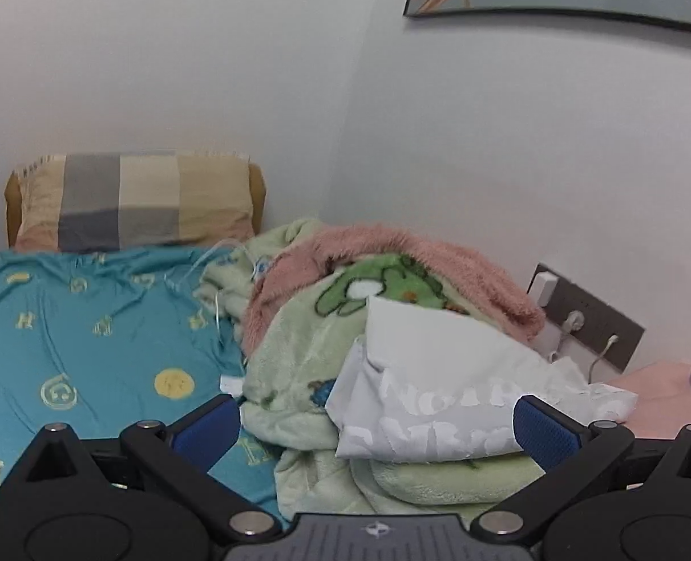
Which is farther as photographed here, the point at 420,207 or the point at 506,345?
the point at 420,207

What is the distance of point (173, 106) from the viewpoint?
48.04 inches

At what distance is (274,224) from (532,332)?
107.9 centimetres

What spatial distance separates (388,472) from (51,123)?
4.508 ft

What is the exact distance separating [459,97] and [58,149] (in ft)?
3.964

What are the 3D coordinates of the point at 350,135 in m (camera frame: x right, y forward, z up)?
(0.011, 1.446, 0.511)

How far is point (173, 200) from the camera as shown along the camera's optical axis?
43.15 inches

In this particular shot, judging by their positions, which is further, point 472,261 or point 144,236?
point 144,236

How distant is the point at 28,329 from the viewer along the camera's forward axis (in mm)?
642

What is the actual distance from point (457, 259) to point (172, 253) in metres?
0.699

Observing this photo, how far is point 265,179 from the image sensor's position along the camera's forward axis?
1.473 metres

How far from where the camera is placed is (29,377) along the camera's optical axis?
1.775ft

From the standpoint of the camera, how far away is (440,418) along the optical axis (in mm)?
371

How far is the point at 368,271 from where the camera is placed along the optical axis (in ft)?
2.064

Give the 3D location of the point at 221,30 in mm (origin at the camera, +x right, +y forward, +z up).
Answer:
(-418, 1173, 815)

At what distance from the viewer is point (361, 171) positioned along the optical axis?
1.377 meters

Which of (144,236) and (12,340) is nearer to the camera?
(12,340)
